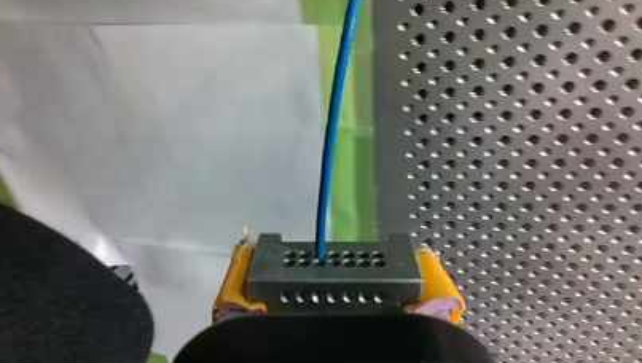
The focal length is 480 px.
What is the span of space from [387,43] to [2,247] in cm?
45.9

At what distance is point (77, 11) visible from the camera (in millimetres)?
405

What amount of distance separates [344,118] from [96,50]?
0.724ft

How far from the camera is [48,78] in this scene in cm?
44.7

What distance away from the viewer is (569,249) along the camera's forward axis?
1.321 ft

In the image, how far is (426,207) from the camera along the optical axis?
417 millimetres

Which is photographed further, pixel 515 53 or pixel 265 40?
pixel 265 40

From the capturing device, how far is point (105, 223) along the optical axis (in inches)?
21.94

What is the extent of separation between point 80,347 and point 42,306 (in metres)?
0.061

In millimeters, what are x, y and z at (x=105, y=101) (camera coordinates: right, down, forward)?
(-197, -74, 446)

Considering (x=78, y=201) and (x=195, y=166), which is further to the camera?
(x=78, y=201)

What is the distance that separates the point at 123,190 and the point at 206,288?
14.5cm

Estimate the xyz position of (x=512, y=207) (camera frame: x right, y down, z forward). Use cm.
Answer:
(15.8, 2.2, 39.4)

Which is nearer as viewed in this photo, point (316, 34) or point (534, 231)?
point (316, 34)

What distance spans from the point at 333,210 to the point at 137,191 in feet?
0.716

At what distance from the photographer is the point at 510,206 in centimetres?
39.4

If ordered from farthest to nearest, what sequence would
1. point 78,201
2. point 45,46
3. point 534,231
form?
point 78,201 → point 45,46 → point 534,231

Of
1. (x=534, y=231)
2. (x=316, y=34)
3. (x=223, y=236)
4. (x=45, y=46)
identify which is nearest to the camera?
(x=316, y=34)

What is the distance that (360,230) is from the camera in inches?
17.46

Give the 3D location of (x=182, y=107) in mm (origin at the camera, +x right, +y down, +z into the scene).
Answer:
(-123, -66, 430)

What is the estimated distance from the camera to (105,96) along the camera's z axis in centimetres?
44.3

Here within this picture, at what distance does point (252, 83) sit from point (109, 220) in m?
0.274

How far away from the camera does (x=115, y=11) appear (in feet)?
1.300
